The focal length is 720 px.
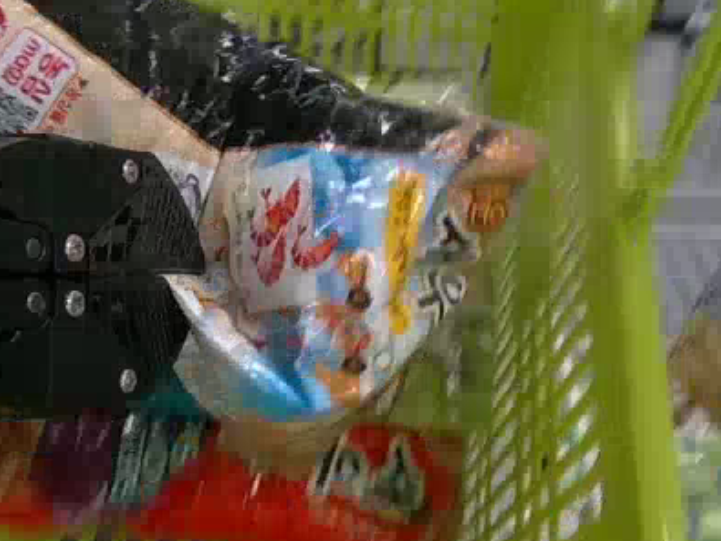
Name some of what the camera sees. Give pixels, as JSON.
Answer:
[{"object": "basket", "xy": [641, 461]}, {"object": "red snack bag", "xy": [323, 503]}, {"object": "black-and-white snack bag", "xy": [334, 242]}]

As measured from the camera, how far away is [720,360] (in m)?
0.41

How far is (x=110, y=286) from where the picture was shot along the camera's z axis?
0.488 ft

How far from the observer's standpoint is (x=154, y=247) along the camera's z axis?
0.536 ft

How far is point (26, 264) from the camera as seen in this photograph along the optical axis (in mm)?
128

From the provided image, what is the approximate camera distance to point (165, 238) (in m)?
0.17

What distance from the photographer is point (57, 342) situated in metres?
0.13

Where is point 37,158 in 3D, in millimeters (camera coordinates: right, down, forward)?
(-56, -20, 131)

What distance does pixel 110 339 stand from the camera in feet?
0.48

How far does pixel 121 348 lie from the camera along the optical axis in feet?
0.49

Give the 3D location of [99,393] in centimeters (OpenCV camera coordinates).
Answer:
(-4.9, 2.4, 14.3)
